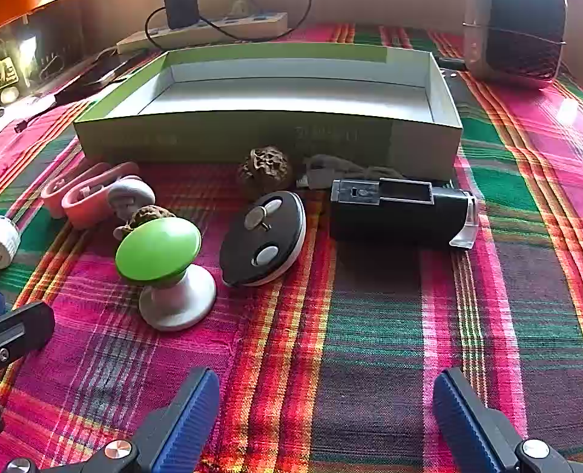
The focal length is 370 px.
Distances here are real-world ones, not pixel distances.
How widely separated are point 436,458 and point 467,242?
94mm

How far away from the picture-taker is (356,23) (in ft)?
1.72

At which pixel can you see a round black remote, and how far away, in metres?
(266, 237), 0.145 metres

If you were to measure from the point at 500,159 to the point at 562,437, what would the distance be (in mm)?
176

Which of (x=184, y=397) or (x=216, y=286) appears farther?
(x=216, y=286)

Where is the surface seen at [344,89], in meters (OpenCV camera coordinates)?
(0.042, -0.123, 0.290)

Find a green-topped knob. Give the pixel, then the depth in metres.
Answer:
(158, 249), 0.126 metres

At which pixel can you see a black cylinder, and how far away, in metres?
(401, 212), 0.153 metres

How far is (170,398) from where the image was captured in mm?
116

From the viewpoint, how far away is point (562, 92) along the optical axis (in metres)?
0.34

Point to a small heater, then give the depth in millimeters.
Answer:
(517, 24), 274 millimeters

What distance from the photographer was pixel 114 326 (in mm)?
139

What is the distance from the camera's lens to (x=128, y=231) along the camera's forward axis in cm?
14.5

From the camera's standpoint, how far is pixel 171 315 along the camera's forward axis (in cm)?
13.7

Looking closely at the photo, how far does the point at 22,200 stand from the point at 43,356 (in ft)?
0.50

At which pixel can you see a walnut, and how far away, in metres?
(149,216), 0.145 metres

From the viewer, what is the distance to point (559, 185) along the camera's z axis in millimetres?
195

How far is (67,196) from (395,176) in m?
0.18

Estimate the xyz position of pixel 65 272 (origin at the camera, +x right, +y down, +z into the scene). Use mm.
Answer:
(-116, 15, 165)

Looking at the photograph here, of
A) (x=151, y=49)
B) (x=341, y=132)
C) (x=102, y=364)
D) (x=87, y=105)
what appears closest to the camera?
(x=102, y=364)

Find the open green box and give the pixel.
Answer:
(266, 140)

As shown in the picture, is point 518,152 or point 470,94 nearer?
point 518,152

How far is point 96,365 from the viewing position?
126 mm
